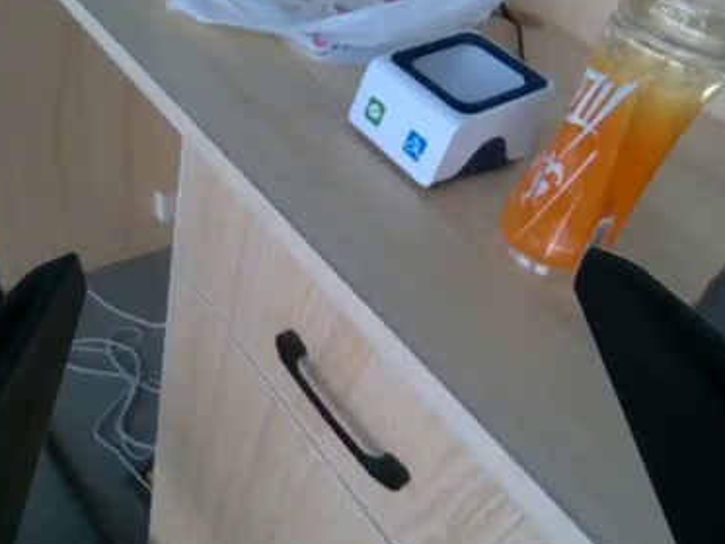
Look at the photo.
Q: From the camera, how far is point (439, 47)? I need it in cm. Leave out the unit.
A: 49.2
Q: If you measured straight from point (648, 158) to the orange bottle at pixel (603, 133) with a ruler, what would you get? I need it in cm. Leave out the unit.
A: 2.8
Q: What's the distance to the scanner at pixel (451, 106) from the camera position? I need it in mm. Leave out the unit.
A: 435
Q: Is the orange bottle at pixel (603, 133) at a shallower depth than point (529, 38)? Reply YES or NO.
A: YES
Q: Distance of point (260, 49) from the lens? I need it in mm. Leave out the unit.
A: 541
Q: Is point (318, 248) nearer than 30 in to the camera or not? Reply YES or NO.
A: YES
